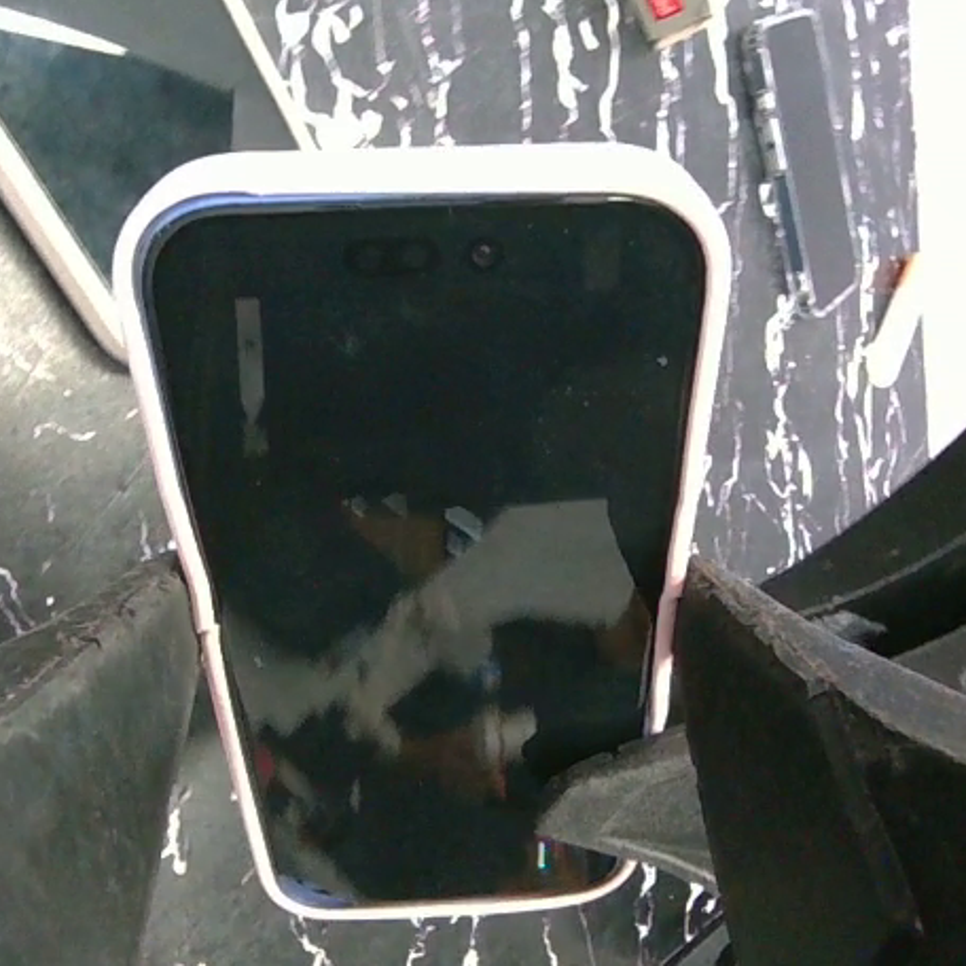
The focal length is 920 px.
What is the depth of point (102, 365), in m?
0.209
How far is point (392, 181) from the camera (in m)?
0.100
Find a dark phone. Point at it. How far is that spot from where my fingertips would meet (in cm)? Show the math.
Where the fingertips would meet: pixel (434, 575), depth ≈ 14.9 cm
Dark phone: pixel (431, 350), depth ≈ 11.1 cm
Ahead = object depth − fingertip depth = 11.1 − 14.9 = -3.8 cm
Right of the fingertips ≈ 0.0 cm
Down from the fingertips ≈ -3.2 cm
Distance = √(ahead² + right² + down²) = √((-3.8)² + 0.0² + (-3.2)²) = 5.0 cm
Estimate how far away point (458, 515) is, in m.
0.125
